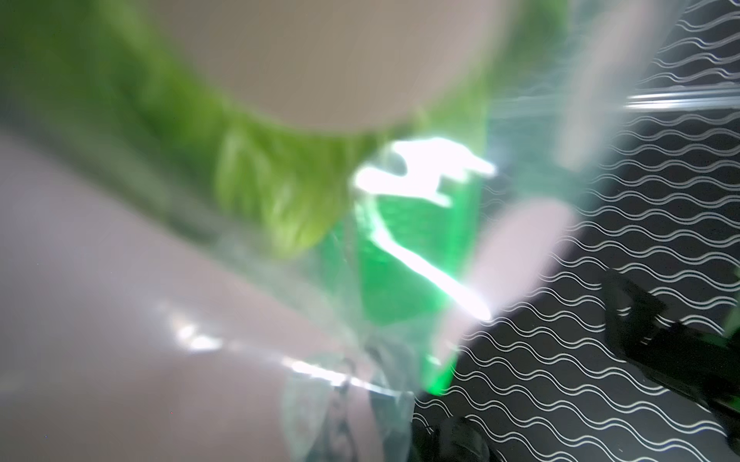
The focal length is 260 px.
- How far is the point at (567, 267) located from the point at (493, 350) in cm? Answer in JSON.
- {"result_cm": 24.2}
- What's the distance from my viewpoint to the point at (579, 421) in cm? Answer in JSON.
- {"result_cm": 48.6}
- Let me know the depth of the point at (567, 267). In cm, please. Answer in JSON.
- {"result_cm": 58.3}
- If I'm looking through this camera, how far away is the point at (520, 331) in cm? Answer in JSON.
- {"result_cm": 58.0}
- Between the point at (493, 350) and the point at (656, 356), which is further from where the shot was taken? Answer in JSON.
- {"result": "point at (493, 350)"}
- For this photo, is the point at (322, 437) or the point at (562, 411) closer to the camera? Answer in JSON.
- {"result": "point at (322, 437)"}
